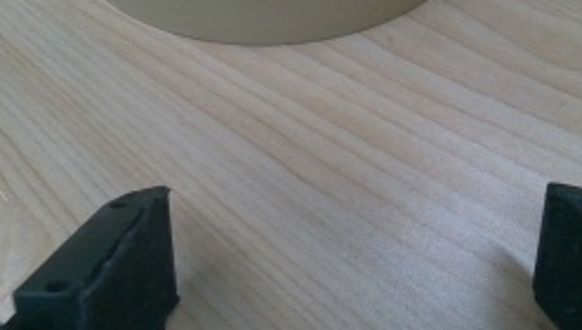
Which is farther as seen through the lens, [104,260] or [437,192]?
[437,192]

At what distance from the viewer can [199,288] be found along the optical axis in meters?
0.104

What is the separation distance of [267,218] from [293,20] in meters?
0.052

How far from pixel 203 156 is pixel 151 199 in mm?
39

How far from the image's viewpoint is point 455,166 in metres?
0.117

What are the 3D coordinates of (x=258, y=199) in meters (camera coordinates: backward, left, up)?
(-0.114, 0.007, -0.008)

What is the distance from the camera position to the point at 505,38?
0.448 ft

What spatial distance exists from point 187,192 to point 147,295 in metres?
0.040

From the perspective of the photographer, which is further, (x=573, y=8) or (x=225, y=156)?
(x=573, y=8)

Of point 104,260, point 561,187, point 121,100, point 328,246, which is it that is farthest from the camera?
point 121,100

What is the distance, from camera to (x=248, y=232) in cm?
11.0

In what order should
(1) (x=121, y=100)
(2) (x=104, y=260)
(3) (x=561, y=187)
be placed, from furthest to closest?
(1) (x=121, y=100) → (3) (x=561, y=187) → (2) (x=104, y=260)

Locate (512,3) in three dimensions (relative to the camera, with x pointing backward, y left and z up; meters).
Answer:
(-0.143, -0.063, 0.046)

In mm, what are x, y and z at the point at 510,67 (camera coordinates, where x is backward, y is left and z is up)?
(-131, -57, 25)

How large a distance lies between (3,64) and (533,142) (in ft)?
0.446

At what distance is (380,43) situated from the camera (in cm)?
13.7

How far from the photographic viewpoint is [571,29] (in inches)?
5.42

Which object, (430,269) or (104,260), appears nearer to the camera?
(104,260)

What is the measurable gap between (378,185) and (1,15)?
0.379 feet

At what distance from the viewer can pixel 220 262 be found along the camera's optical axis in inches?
4.21

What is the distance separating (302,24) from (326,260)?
6.1 centimetres

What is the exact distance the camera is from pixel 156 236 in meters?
0.082

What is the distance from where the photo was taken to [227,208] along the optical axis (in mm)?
113
